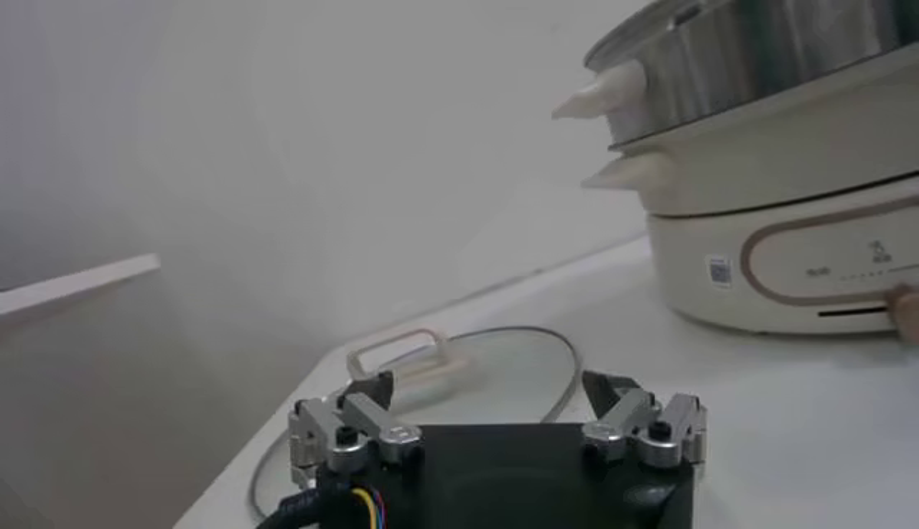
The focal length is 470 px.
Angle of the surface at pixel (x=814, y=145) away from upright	5°
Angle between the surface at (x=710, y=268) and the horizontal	85°
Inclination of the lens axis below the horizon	9°
